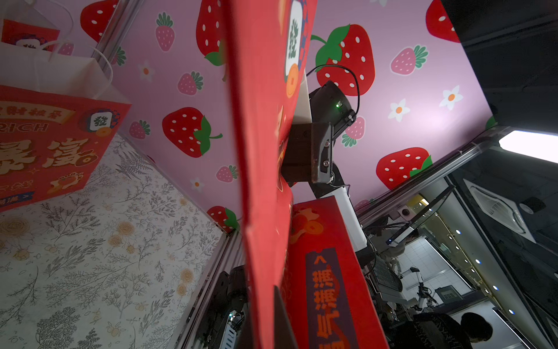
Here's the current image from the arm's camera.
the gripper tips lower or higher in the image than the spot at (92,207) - lower
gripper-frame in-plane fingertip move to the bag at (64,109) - left by 318 millimetres, up by 45 millimetres
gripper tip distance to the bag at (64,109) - 408 millimetres
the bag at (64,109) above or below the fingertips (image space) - above
